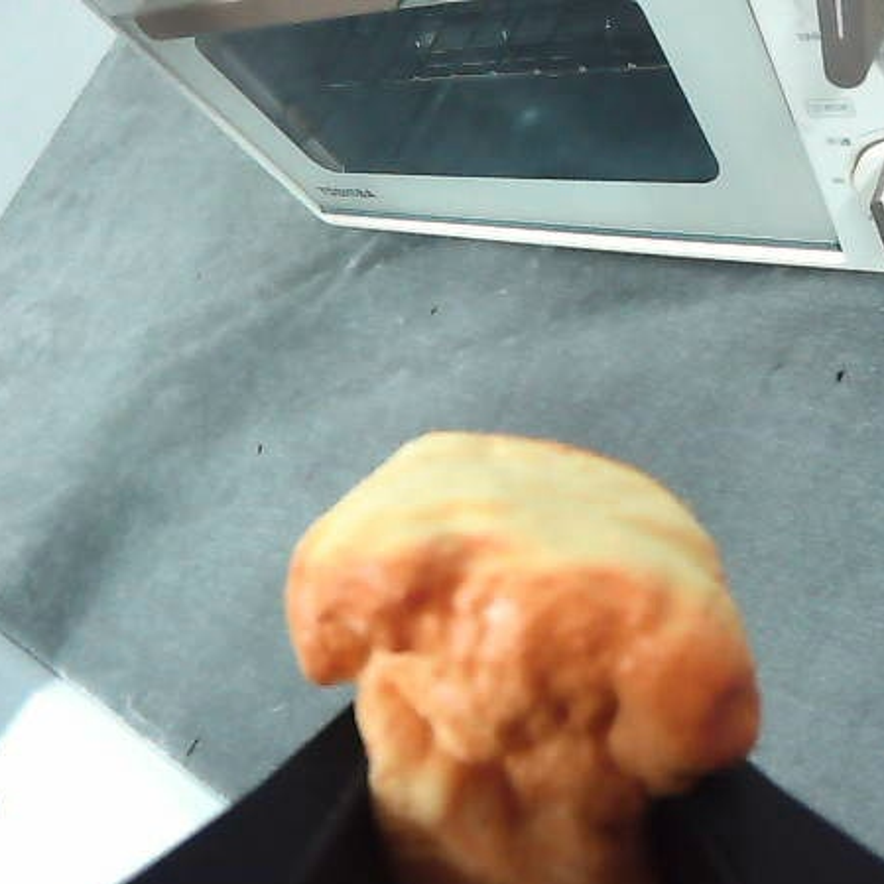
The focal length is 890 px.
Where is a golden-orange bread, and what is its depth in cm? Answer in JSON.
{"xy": [522, 601], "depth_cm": 7.9}
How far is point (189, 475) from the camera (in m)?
0.510
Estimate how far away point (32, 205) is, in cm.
77.8
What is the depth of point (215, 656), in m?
0.441
